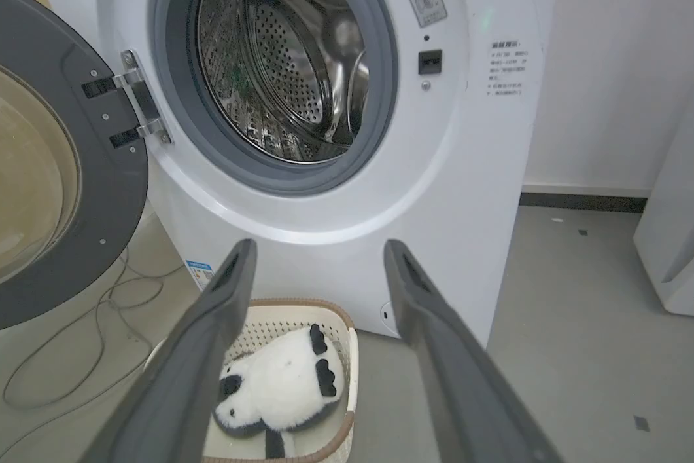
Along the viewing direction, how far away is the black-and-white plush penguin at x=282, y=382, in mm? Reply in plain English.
The depth is 463 mm.
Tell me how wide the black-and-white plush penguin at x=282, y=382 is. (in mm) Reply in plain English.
About 202 mm, judging by the image.
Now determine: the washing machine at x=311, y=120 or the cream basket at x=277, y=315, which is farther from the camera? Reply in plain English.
It would be the washing machine.
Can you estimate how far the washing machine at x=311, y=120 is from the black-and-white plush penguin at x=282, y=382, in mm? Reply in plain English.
Looks like 596 mm.
